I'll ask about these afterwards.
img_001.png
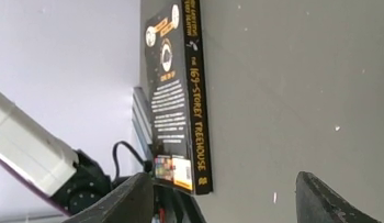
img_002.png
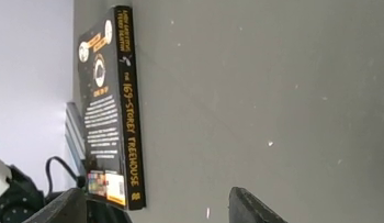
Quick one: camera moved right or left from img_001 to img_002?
right
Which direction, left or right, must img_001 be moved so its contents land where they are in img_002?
left
